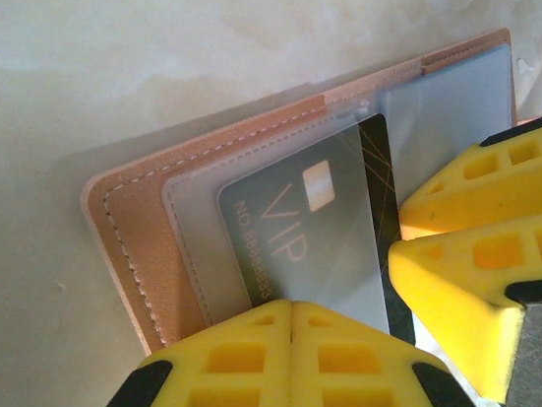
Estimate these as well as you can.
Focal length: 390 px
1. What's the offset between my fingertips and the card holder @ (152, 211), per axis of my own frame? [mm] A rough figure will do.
left: 27 mm, up: 33 mm and back: 5 mm
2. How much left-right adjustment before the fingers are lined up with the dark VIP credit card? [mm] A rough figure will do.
right: 5 mm
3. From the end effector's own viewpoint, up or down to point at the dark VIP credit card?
up
